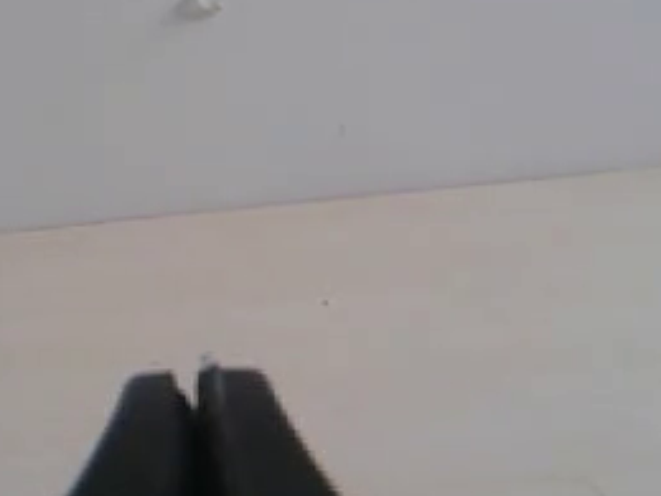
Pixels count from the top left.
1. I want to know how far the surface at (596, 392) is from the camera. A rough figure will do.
Around 55 centimetres.
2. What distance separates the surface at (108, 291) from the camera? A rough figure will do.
Around 63 centimetres.
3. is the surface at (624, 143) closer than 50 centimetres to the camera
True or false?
False.
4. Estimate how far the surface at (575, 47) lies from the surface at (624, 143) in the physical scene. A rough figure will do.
Around 7 centimetres.
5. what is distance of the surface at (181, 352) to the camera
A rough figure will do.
Around 58 centimetres.
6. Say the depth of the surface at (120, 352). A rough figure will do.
Around 58 centimetres.
